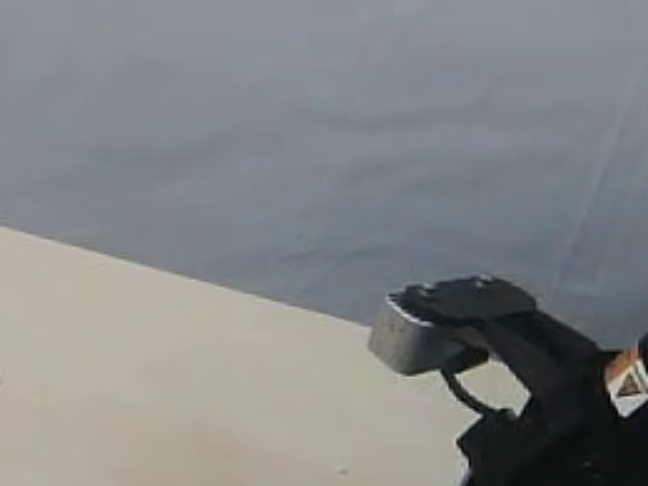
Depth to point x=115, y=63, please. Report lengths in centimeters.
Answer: 78.9
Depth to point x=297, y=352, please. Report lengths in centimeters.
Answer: 71.8
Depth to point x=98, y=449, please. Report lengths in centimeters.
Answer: 53.1
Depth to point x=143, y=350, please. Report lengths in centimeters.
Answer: 63.3
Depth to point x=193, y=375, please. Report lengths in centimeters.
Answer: 63.3
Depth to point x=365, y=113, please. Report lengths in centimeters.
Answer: 86.2
